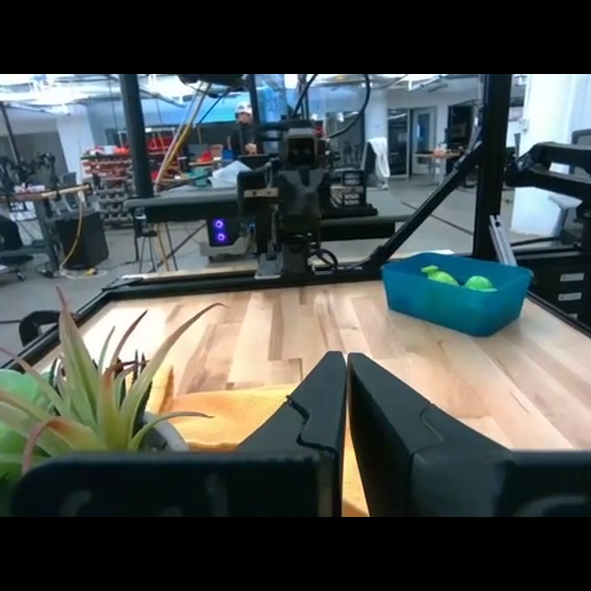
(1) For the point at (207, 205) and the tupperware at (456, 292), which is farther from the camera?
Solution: the point at (207, 205)
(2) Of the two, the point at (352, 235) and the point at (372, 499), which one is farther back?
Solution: the point at (352, 235)
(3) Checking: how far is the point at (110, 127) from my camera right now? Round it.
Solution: approx. 163 in
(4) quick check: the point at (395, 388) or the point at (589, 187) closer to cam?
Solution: the point at (395, 388)
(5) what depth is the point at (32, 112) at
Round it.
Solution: approx. 154 in
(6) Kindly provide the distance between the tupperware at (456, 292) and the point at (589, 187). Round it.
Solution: approx. 17 in
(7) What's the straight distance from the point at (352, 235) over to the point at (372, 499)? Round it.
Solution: approx. 33 in
